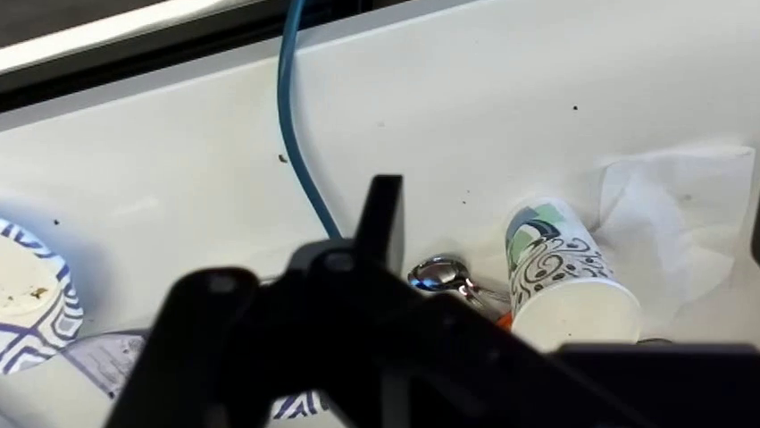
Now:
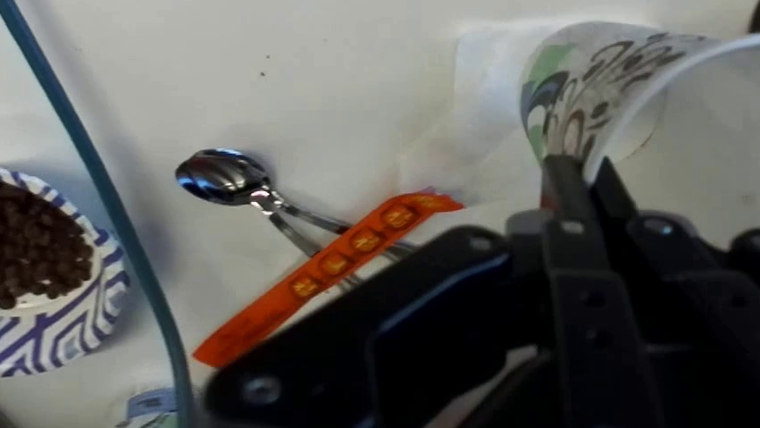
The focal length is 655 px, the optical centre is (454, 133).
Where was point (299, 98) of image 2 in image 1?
[489, 216]
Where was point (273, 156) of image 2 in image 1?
[470, 255]
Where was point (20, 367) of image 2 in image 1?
[300, 411]
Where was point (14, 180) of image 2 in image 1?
hidden
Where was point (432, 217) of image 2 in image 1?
hidden
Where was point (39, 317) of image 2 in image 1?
hidden
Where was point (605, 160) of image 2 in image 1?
moved
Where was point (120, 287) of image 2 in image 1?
hidden
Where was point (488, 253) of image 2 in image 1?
on the gripper
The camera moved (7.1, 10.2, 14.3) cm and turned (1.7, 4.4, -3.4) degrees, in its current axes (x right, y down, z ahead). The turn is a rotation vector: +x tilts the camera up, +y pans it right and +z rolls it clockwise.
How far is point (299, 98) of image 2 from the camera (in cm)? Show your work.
Match in image 1: (489, 216)
Lens distortion: small
Corrected for the turn = (489, 216) rotated by (-1.7, -4.4, 3.4) degrees = (433, 236)
Parallax in y = 236 - 98 = 138 px
Pixels from centre = 236 - 133 = 103 px
Depth = (focal length · move down - pixels from centre · move ahead) / parallax = (655 · 10.2 - 103 · 14.3) / 138 = (6681 - 1472.9) / 138 = 5208.1 / 138 = 37.7 cm
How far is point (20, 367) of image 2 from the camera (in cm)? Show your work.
Match in image 1: (300, 411)
Lens distortion: small
Corrected for the turn = (300, 411) rotated by (-1.7, -4.4, 3.4) degrees = (226, 429)
Parallax in x = 226 - 20 = 206 px
Pixels from centre = 226 - 454 = -228 px
Depth = (focal length · move right - pixels from centre · move ahead) / parallax = (655 · 7.1 - (-228) · 14.3) / 206 = (4650.5 - (-3260.4)) / 206 = 7910.9 / 206 = 38.4 cm
